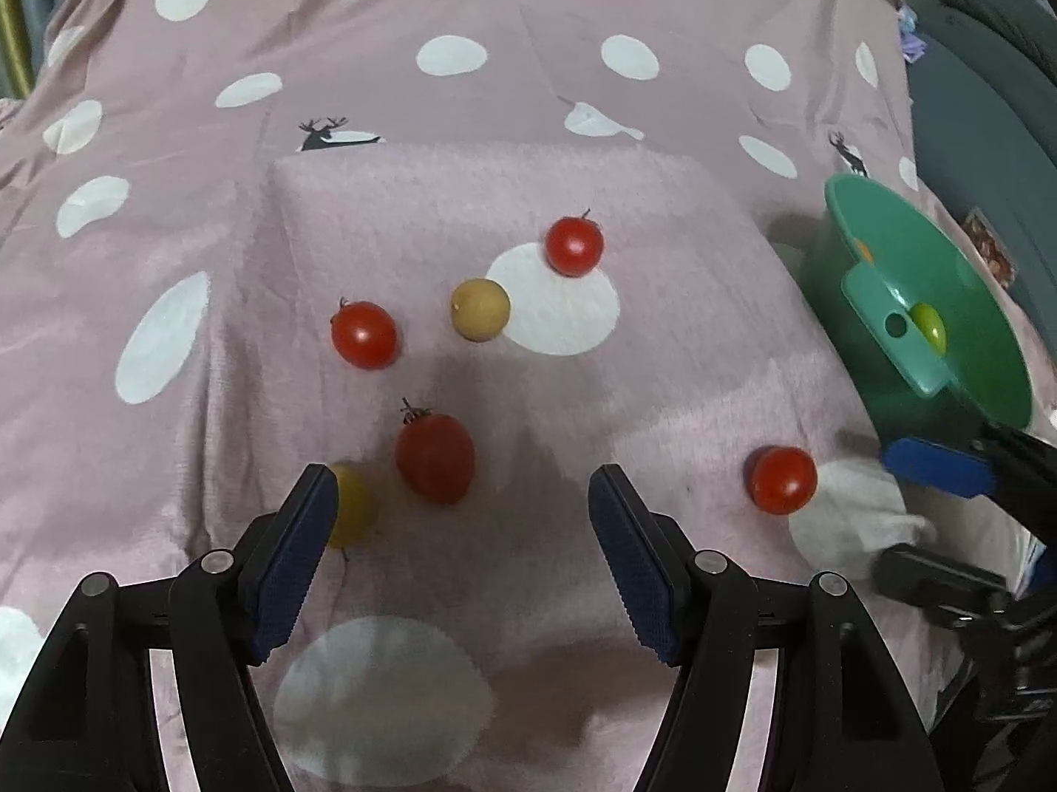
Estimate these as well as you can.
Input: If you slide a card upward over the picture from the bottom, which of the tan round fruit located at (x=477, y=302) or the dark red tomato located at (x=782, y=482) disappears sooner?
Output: the dark red tomato
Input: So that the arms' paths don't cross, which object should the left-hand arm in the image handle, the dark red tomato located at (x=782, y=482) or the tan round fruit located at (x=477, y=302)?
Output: the tan round fruit
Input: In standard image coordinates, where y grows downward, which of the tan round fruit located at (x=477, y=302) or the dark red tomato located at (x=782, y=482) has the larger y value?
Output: the dark red tomato
